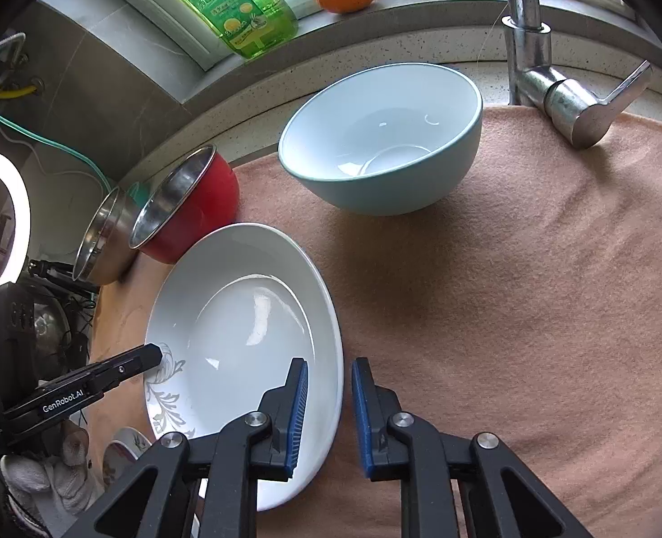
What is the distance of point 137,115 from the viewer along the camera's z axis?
1.157ft

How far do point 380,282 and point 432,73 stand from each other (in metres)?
0.128

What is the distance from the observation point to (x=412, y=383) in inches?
4.79

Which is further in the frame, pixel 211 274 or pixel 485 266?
pixel 211 274

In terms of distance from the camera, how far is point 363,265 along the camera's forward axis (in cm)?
15.7

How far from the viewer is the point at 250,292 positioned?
0.598 ft

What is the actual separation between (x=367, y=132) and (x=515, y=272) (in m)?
0.118

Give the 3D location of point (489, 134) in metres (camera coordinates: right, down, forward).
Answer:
(0.107, -0.095, 0.152)

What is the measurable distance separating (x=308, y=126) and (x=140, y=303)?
0.262 m

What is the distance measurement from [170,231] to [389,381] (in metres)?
0.170

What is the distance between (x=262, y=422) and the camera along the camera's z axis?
0.236ft

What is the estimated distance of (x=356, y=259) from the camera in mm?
160

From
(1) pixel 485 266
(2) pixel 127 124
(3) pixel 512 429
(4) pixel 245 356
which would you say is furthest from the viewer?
(2) pixel 127 124

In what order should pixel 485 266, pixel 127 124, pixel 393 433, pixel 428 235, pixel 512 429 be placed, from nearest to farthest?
pixel 393 433
pixel 512 429
pixel 485 266
pixel 428 235
pixel 127 124

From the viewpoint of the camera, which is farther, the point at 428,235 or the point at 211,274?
the point at 211,274

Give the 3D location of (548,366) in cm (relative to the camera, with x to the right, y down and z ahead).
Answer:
(10.2, 4.3, 9.5)

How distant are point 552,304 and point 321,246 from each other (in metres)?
0.137

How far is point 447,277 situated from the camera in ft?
0.438

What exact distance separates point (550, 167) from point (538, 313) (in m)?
0.094

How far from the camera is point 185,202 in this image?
0.547ft

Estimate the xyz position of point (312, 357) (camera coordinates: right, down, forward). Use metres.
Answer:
(-0.010, 0.048, 0.145)

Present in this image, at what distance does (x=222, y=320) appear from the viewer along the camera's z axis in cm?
18.9

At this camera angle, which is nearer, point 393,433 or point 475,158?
point 393,433
